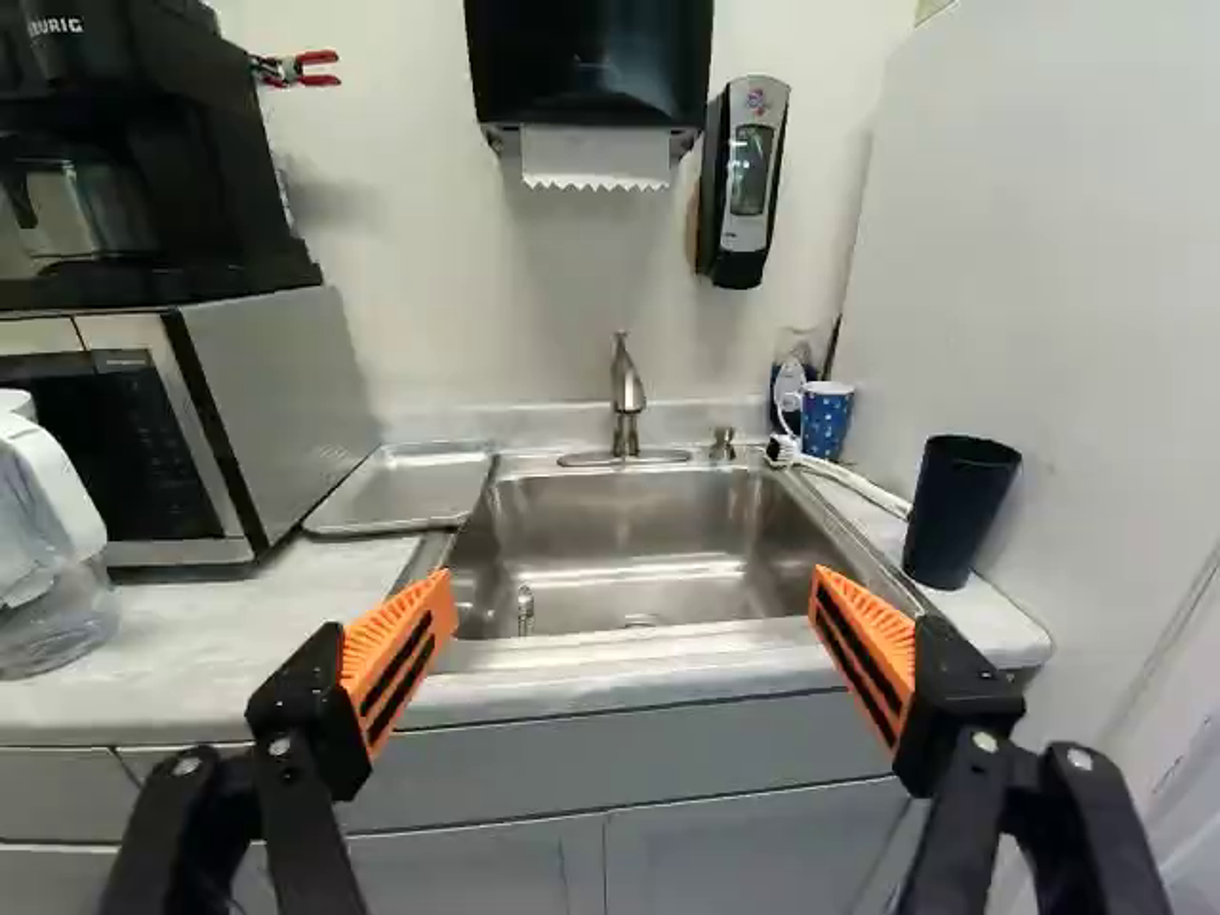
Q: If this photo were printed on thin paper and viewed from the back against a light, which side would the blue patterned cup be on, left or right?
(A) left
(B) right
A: A
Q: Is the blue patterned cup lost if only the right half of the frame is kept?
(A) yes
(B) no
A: B
